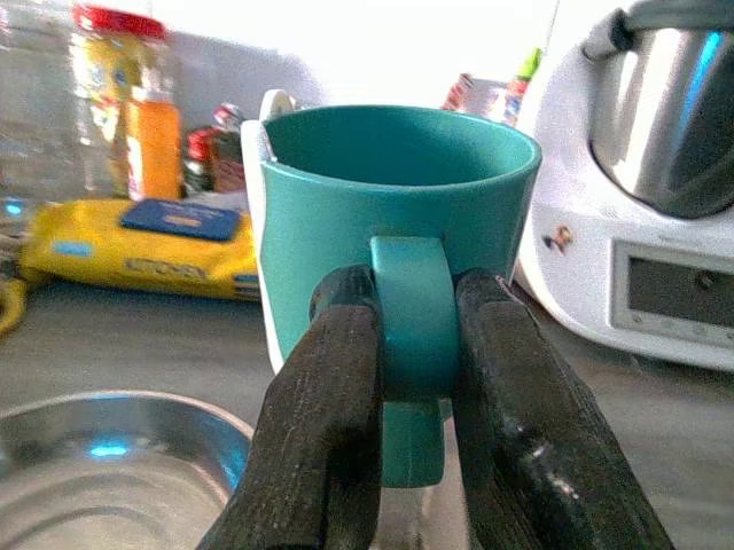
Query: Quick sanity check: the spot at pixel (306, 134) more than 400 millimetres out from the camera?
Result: No.
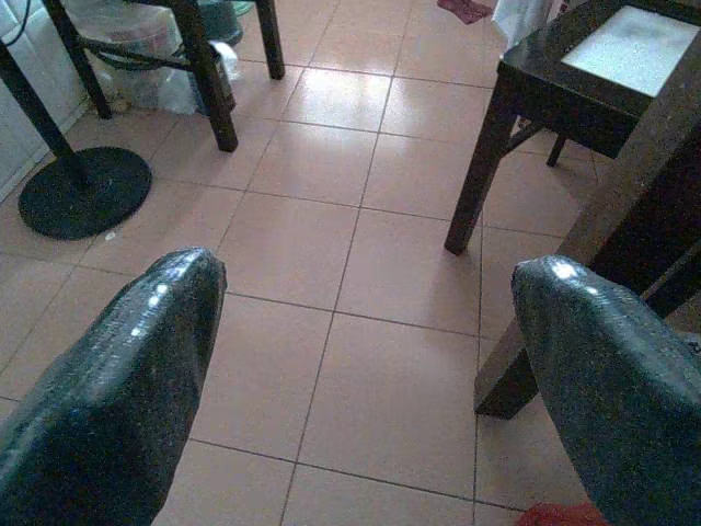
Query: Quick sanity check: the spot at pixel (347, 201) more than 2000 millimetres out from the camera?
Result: No.
